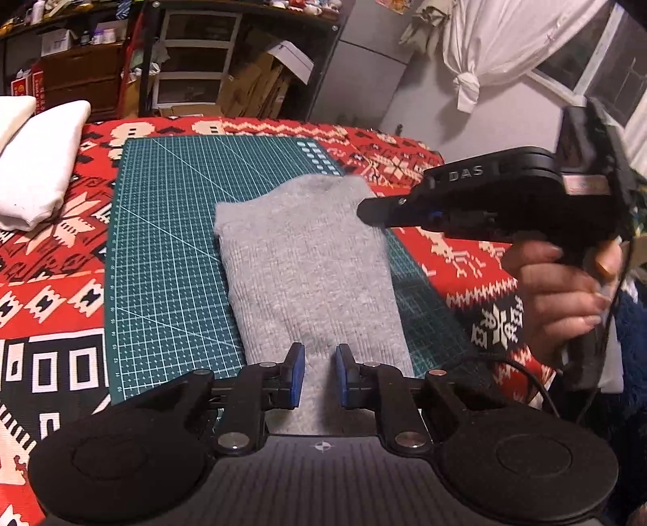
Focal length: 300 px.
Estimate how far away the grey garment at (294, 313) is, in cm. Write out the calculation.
Physical size ~ 10.9 cm
Opposite edges: (238, 325), (393, 292)
Apparent size = sqrt((393 - 238)**2 + (325 - 292)**2) = 158 px
Depth = focal length * physical size / apparent size = 300 * 10.9 / 158 = 20.7 cm
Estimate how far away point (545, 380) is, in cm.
27.7
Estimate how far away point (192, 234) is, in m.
0.246
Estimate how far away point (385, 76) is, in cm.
147.4
